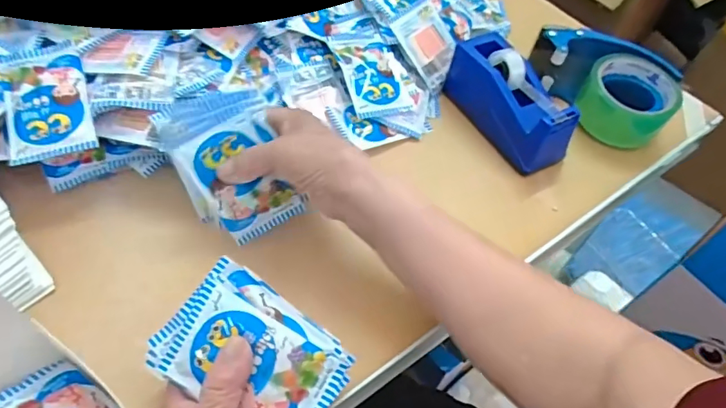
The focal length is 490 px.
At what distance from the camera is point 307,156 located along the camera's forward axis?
1.186 feet

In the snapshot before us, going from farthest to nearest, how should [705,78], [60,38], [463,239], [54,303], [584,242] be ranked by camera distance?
[705,78] → [584,242] → [60,38] → [54,303] → [463,239]

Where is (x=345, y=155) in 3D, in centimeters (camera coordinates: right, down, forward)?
(-1.2, -3.6, 36.0)

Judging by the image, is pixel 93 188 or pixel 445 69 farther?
pixel 445 69

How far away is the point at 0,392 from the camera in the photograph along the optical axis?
0.30 meters

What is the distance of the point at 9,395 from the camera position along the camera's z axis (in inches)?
11.87

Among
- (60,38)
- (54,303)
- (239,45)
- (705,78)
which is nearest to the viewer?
(54,303)

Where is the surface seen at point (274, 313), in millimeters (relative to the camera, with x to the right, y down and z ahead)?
(-60, 74, 332)

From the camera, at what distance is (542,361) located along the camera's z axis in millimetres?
315

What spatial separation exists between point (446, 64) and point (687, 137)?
28.9cm

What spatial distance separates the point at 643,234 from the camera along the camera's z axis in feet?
3.55

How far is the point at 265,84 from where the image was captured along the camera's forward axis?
51.9 centimetres

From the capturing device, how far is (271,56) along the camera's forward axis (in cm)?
53.5

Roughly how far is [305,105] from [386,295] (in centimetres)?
21.9

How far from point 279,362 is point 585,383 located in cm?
18.9

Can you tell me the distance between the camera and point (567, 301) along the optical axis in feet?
1.07

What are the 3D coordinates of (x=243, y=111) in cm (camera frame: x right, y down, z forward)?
(-9.4, -7.3, 38.6)

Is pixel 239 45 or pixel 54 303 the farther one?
pixel 239 45

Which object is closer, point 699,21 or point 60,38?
point 60,38

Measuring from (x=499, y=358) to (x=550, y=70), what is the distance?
38.4 centimetres

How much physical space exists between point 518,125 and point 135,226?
0.38m

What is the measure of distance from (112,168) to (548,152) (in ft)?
1.38

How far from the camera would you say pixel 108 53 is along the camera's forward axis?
43.6cm
